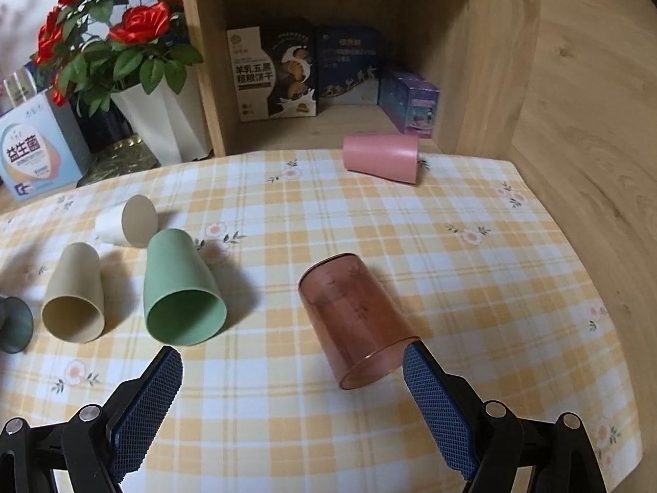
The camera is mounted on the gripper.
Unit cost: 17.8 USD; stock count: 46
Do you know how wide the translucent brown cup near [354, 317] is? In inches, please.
~2.4 inches
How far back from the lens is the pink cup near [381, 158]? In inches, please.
~15.0 inches
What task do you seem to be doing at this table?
Probably picking up or sorting cups
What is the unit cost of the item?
17.8 USD
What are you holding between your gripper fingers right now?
Nothing
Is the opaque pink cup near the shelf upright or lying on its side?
It is lying on its side.
